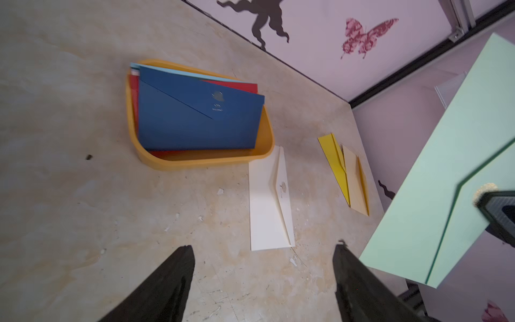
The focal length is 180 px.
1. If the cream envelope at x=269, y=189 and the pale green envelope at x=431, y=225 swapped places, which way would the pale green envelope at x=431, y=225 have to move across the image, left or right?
left
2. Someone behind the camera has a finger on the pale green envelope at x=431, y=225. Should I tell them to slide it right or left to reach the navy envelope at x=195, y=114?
left
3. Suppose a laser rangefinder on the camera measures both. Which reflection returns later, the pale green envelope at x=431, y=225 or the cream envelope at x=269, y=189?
the cream envelope
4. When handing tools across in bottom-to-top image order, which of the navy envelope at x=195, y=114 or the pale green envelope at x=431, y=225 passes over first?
the pale green envelope
